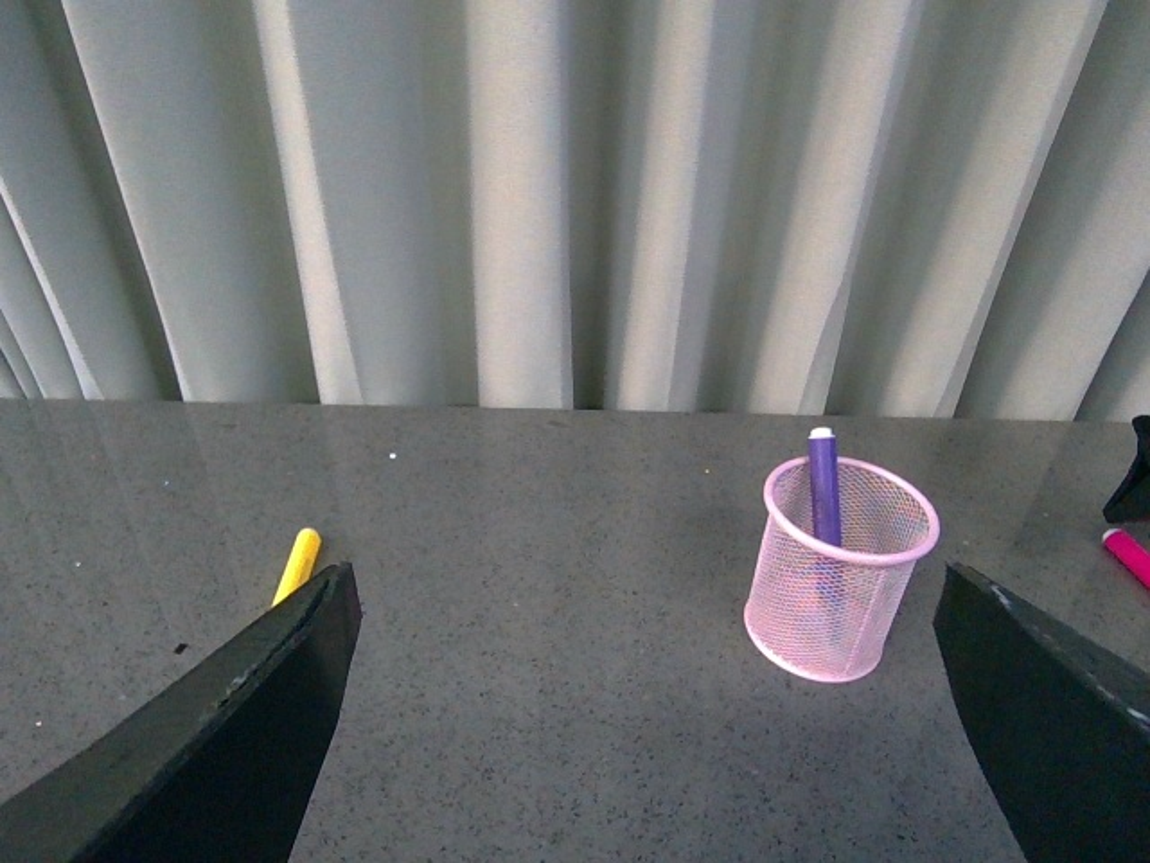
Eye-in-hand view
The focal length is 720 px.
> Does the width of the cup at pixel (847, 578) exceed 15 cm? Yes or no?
No
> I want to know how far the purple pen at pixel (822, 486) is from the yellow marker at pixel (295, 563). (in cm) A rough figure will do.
~32 cm
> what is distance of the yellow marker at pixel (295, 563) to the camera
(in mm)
~453 mm
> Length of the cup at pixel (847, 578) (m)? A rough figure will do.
~0.13 m
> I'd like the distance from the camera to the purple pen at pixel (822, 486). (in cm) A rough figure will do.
~40 cm
